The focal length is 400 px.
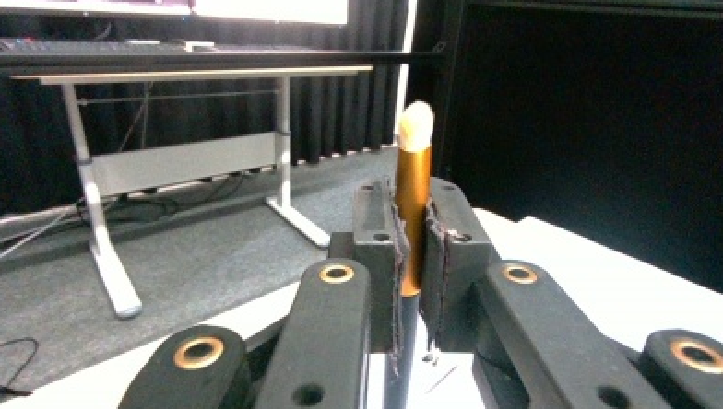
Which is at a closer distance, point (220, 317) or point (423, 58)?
point (220, 317)

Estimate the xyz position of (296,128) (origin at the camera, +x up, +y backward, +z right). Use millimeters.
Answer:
(456, -2387, -389)

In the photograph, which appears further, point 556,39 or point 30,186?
point 30,186

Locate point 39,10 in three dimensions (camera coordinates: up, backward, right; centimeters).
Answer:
(53.9, -110.6, -89.0)

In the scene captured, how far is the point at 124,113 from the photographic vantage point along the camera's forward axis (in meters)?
1.619

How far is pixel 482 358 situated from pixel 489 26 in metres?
1.501

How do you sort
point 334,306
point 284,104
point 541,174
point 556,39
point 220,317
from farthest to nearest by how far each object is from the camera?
point 284,104 > point 541,174 > point 556,39 > point 220,317 > point 334,306

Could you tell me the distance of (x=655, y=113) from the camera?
106.2 cm

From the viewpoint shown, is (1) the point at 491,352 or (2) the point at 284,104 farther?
(2) the point at 284,104

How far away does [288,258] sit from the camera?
1621 millimetres

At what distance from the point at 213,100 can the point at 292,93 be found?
53.5 cm

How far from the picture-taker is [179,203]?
1995 millimetres

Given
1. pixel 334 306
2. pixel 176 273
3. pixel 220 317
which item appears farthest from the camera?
pixel 176 273

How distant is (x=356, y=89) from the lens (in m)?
2.551

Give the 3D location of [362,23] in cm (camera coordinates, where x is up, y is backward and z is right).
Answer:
(106.3, -232.3, 0.6)

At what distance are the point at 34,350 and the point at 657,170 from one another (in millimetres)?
1812

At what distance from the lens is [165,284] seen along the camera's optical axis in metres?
1.433

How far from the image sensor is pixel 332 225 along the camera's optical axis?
1.889m

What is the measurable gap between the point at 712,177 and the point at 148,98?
190.4 centimetres

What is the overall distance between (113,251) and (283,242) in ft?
2.063

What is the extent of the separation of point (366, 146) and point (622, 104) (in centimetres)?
186.1

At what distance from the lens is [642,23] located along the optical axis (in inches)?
41.02

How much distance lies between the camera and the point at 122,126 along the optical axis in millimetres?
1630
